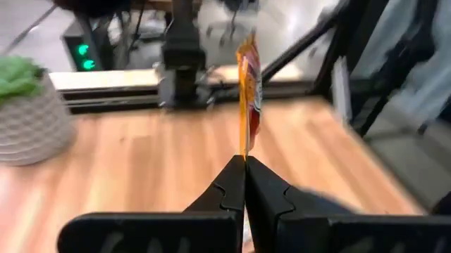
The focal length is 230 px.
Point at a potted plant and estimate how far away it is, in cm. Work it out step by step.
Pixel: (36, 127)
Endpoints: (37, 66), (37, 161)
Span in pixels = 161 - 66 = 95 px
True span ≈ 16.2 cm
Distance from the camera = focal length × true span / span in pixels = 230 × 16.2 / 95 = 39.2 cm
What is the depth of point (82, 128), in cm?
46.8
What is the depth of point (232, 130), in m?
0.498
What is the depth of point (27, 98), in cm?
33.5
